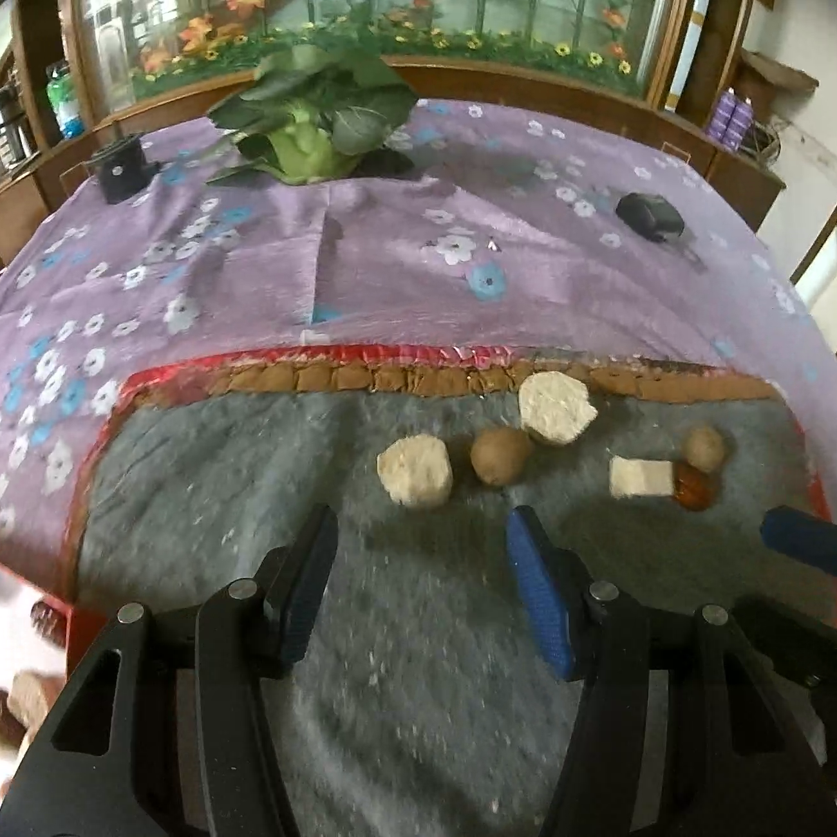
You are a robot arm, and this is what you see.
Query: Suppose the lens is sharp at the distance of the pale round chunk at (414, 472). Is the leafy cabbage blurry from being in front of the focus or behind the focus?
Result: Behind the focus.
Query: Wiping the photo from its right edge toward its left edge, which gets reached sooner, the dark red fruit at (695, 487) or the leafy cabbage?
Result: The dark red fruit.
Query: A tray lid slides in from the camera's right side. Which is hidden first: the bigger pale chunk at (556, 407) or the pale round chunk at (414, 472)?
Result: The bigger pale chunk.
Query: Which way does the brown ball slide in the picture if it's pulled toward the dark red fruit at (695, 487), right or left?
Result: Right.
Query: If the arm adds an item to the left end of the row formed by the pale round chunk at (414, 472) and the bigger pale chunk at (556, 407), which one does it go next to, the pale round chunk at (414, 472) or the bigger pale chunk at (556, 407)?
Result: The pale round chunk.
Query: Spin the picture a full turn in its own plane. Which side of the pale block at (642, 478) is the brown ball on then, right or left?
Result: Left.
